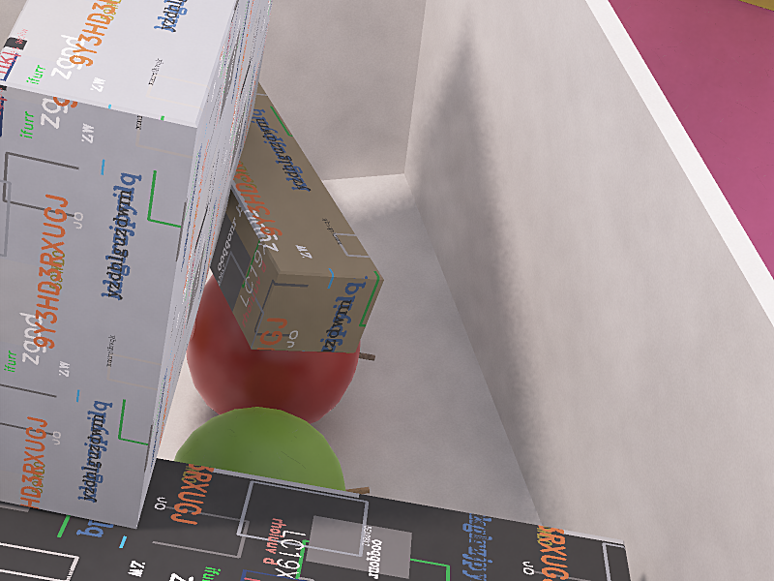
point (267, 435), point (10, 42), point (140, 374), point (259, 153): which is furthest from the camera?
point (259, 153)

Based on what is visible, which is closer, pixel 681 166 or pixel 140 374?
pixel 140 374

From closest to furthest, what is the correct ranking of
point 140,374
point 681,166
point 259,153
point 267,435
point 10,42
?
point 10,42, point 140,374, point 681,166, point 267,435, point 259,153

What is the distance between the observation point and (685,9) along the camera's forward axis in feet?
7.580

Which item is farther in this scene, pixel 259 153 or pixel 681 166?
pixel 259 153

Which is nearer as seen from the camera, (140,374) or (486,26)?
(140,374)

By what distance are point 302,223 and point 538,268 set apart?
98mm

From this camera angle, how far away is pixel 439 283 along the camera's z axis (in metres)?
0.815

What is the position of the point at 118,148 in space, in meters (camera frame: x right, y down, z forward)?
(-0.069, -0.037, 0.443)

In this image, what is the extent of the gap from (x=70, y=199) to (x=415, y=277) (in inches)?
14.76

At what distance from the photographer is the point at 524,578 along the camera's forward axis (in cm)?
55.2

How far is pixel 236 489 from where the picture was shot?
0.573m

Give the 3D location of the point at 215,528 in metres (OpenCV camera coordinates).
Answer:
(-0.055, 0.076, 0.548)

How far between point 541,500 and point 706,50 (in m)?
1.622

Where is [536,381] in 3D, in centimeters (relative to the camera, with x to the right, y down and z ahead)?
(6.1, 3.7, 70.0)

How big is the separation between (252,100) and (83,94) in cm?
24.8

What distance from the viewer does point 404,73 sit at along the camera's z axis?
831 mm

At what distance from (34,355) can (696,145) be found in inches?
65.86

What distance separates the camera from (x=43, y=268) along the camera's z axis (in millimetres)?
472

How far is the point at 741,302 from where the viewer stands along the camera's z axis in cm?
50.8

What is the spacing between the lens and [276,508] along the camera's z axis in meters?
0.566

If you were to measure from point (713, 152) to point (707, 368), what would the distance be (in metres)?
1.582

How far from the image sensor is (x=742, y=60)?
87.87 inches
